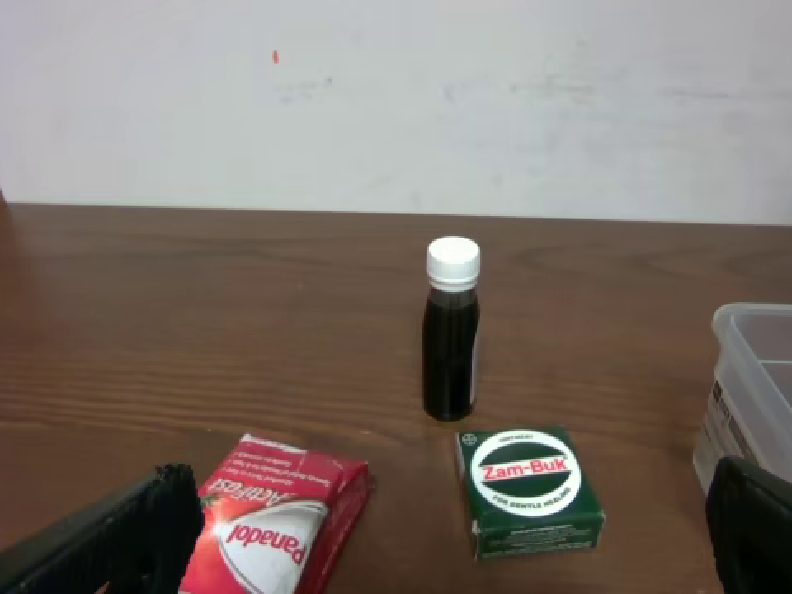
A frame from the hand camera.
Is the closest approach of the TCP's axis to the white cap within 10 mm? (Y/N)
N

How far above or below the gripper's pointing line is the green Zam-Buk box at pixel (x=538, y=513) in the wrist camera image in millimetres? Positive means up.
-134

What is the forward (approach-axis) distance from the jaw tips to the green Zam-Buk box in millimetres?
115

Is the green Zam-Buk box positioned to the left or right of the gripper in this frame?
right

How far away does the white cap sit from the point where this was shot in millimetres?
291

